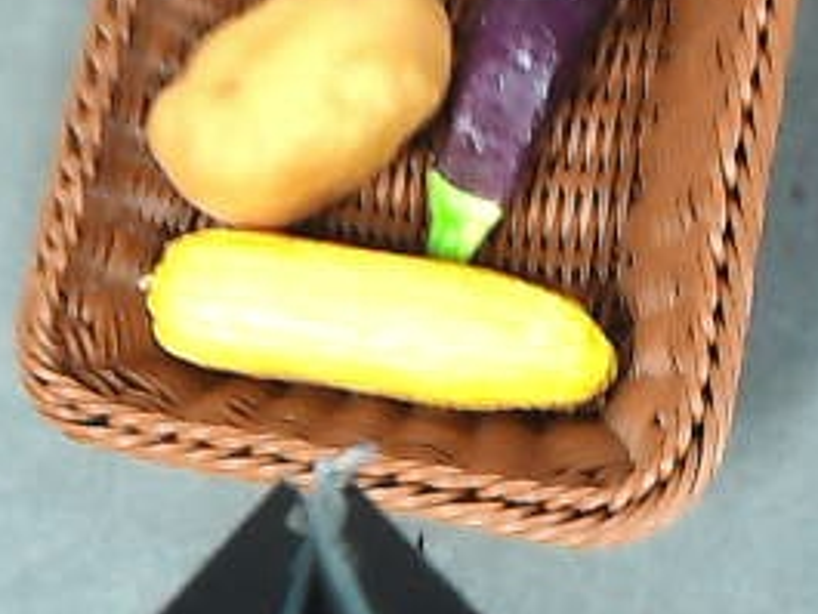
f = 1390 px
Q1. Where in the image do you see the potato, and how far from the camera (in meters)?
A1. (300,91), 0.381 metres

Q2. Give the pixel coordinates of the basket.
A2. (726,32)

